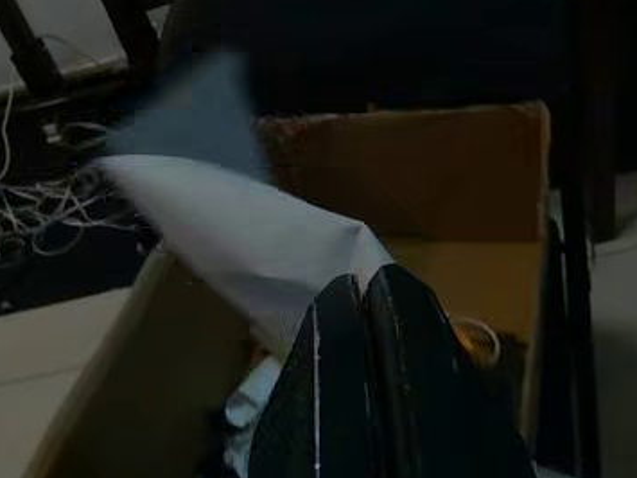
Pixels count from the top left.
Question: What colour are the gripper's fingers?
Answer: Black or very dark

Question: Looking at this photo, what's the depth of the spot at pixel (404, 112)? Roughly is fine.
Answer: About 652 millimetres.

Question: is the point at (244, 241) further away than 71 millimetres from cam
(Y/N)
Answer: Y.

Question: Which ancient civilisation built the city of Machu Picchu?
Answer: Machu Picchu was built by the Inca civilisation.

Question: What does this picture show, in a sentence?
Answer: It shows a gripper holding a pale, floppy sheet over an open cardboard box in low light.

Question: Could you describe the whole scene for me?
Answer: In a dim room, a dark two-fingered gripper holds a thin, pale sheet above an open cardboard box with a few items inside. A tangle of light-coloured cables lies to the left, and pale floor shows at the edges.

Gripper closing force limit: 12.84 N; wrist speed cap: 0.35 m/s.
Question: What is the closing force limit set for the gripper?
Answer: 12.84 N

